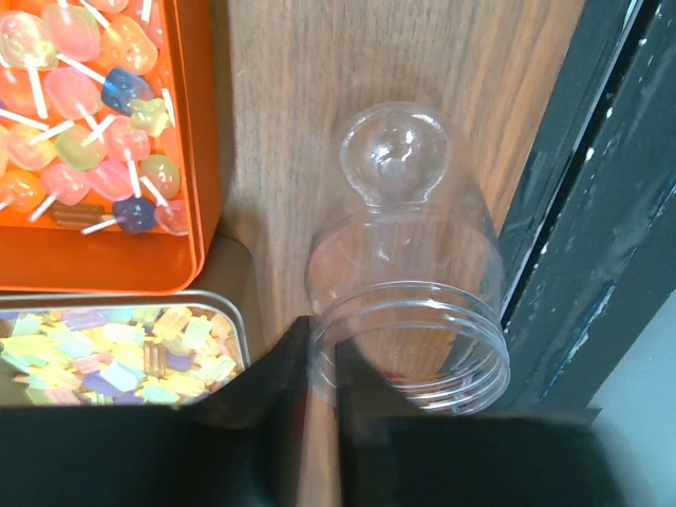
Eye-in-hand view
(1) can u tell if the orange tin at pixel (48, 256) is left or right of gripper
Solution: Left.
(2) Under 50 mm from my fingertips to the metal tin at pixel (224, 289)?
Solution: Nope.
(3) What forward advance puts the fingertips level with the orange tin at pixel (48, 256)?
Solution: 62 mm.
